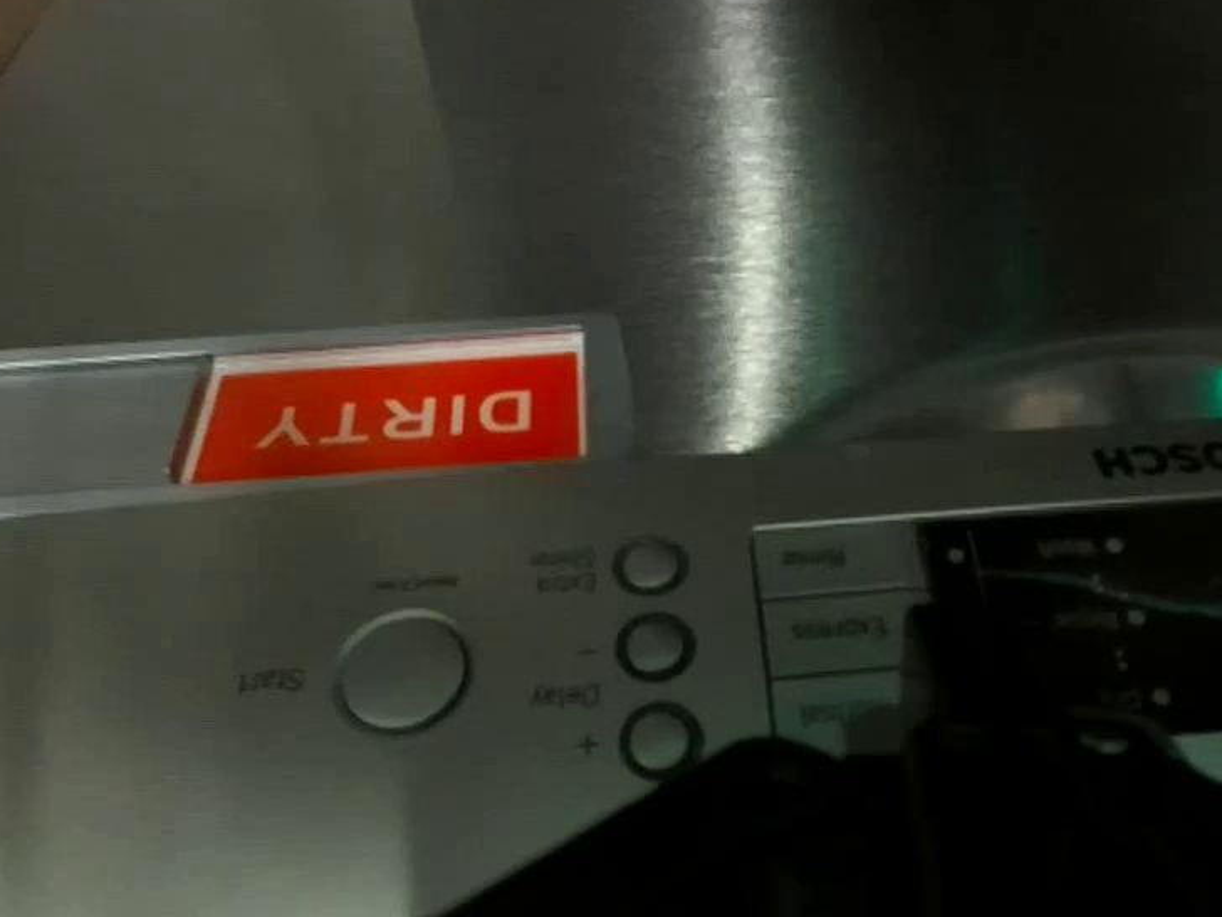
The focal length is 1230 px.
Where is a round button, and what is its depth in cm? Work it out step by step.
Location: (400, 660)
Edges: (339, 671), (467, 671)
Size in the image = 467 - 339 = 128 px
Real size ~ 2.1 cm
Depth = focal length * real size / size in the image = 1230 * 2.1 / 128 = 20.2 cm
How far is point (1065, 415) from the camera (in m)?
0.256
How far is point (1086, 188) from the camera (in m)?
0.317
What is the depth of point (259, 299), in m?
0.274
